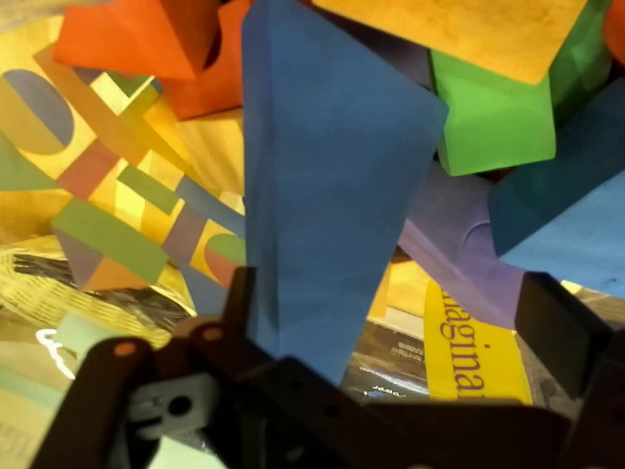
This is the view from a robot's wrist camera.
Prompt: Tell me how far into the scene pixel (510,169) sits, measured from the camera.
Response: About 8.5 in

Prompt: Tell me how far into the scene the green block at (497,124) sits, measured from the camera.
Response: About 6.6 in

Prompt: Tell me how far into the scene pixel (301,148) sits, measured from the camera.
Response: About 5.8 in

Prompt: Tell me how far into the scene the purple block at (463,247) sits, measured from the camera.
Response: About 8.9 in

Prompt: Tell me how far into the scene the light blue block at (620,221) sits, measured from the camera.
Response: About 7.0 in

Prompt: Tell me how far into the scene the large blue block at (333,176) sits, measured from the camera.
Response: About 6.0 in

